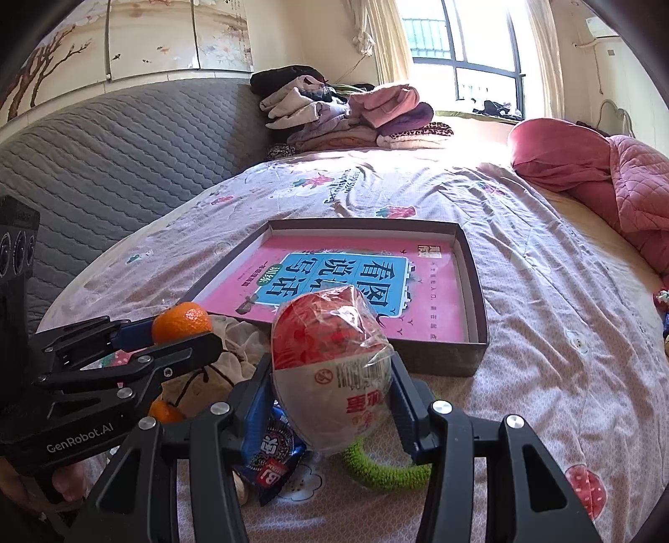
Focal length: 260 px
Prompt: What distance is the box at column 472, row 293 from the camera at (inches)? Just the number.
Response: 8.9

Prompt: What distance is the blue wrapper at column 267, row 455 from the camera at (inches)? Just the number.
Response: 5.1

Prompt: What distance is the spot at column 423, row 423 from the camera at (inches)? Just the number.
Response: 2.8

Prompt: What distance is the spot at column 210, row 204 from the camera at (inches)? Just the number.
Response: 25.6

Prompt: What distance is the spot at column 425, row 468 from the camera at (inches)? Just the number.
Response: 4.4

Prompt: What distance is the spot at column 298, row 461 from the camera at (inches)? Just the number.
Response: 5.1

